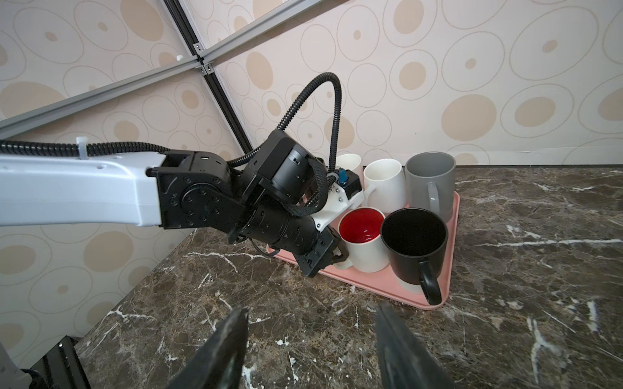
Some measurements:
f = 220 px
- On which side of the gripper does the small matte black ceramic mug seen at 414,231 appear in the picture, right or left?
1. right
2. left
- 1
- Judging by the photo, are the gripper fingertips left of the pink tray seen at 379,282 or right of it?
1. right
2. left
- 2
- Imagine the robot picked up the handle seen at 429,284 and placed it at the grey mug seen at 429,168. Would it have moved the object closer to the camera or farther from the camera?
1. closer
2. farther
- 2
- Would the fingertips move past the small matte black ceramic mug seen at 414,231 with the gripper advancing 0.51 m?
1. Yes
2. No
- 1
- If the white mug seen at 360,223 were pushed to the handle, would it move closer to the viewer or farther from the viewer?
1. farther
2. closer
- 2
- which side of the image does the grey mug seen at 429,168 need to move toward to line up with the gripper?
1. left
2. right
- 1
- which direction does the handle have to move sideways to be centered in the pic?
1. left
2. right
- 1
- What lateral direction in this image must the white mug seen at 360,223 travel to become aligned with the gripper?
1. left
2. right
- 1
